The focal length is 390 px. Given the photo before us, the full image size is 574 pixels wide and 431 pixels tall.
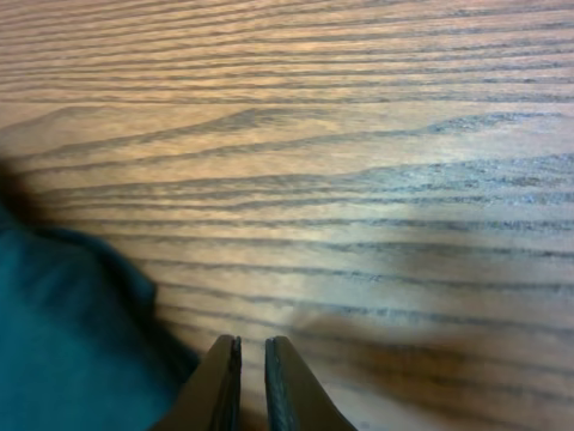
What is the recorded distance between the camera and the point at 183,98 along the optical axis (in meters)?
0.153

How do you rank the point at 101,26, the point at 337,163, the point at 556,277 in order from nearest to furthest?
the point at 556,277
the point at 337,163
the point at 101,26

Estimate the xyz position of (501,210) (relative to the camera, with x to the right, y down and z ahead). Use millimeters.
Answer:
(58, -1, 111)

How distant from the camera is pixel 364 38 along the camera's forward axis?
13.0 centimetres

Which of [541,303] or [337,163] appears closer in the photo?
[541,303]

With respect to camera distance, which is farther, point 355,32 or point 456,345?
point 355,32

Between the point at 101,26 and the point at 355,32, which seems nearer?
the point at 355,32

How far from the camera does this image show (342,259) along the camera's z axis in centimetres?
12.3

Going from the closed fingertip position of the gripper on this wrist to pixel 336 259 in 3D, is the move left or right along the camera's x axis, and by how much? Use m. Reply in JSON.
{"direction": "right", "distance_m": 0.024}

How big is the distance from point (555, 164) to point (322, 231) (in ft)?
0.212

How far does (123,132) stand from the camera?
0.531 ft

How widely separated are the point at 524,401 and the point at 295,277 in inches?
2.66

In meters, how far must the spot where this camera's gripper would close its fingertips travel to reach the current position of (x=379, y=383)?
0.043

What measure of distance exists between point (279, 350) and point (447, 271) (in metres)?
0.057

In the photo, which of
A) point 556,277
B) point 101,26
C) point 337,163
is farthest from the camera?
point 101,26

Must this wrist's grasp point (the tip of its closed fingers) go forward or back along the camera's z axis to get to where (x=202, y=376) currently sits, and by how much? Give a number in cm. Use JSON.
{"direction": "back", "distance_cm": 2.5}

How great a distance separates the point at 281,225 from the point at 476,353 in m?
0.066

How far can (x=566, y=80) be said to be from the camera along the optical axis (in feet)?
0.359

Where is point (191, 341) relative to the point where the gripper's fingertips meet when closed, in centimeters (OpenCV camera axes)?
(-2.5, 1.1, 4.3)

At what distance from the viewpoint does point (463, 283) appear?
4.38 inches

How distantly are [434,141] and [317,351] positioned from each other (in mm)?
73

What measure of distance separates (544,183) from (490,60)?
1.51 inches

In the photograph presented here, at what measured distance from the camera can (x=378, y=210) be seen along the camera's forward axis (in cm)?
12.2

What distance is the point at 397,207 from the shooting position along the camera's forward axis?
0.120 m

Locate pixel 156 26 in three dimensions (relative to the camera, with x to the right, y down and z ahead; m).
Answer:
(-0.057, -0.082, 0.164)

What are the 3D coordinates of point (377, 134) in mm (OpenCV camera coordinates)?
(28, -25, 125)

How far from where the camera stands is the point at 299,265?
0.128 meters
